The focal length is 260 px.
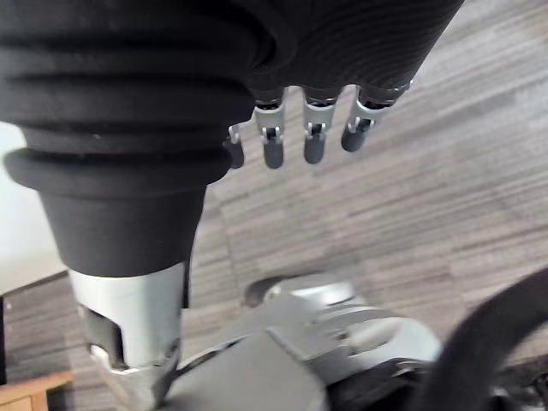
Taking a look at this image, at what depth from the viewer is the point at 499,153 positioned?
1.629ft

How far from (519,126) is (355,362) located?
2.061 feet

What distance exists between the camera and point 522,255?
48.0cm

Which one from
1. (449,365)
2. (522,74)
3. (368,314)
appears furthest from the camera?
(522,74)

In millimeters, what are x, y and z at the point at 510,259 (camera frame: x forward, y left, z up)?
(485, -462, -84)

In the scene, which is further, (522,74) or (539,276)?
(522,74)

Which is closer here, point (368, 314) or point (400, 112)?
point (368, 314)

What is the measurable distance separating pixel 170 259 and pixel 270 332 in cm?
11.3

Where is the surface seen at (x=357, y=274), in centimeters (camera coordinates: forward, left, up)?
(56.7, -19.8, -13.1)

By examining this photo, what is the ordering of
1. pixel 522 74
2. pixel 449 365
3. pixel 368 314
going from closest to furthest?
pixel 449 365, pixel 368 314, pixel 522 74

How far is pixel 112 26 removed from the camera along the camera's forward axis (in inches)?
1.57

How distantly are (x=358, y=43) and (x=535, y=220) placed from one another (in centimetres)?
63.2

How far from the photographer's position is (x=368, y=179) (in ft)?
1.84

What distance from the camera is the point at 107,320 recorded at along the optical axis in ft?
0.20

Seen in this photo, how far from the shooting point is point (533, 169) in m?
0.48

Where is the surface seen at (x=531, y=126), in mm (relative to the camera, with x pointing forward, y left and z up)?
(484, -505, 169)

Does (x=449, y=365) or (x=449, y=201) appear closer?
(x=449, y=365)

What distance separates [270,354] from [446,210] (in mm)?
529

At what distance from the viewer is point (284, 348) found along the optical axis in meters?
0.14

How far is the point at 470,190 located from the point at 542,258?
0.17 meters

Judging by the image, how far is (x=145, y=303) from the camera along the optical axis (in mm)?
63

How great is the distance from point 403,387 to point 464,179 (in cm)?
56.5

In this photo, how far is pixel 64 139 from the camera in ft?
0.15
